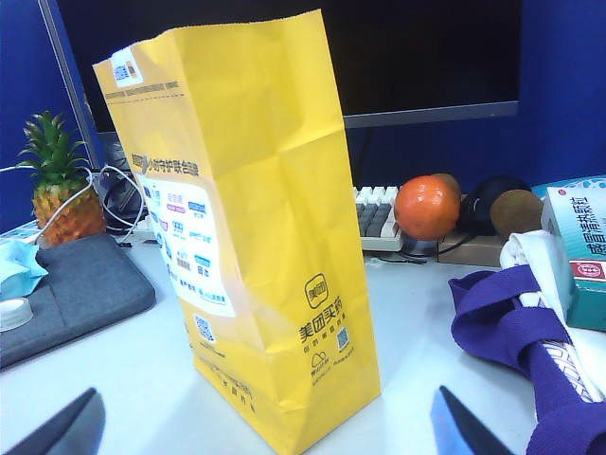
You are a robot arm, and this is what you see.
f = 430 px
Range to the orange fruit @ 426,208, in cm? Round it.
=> Estimated at 50 centimetres.
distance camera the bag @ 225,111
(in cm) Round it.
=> 22 centimetres, roughly.
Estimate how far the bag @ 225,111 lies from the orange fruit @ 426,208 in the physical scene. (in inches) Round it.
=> I get 13 inches.
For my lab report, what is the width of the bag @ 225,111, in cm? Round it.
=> roughly 14 centimetres
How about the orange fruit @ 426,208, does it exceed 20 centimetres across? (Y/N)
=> N.
